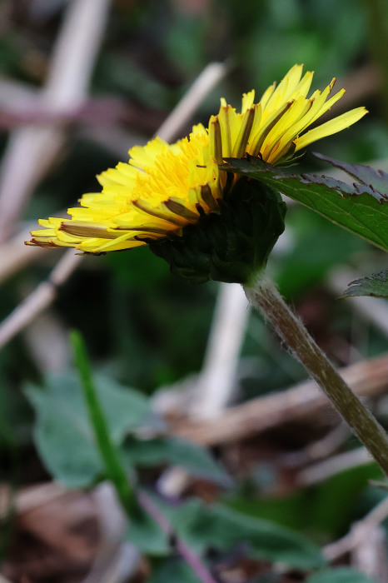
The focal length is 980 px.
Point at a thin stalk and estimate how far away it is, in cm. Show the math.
Position in the image: (102, 429)
Endpoints: (72, 332), (129, 514)
Size in pixels = √((129 − 72)² + (514 − 332)²) = 191 px
Physical size ≈ 3.0 cm
Distance = focal length × physical size / size in pixels = 980 × 3.0 / 191 = 15.4 cm
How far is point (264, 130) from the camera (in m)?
0.115
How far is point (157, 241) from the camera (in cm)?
12.0
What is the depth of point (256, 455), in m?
0.204
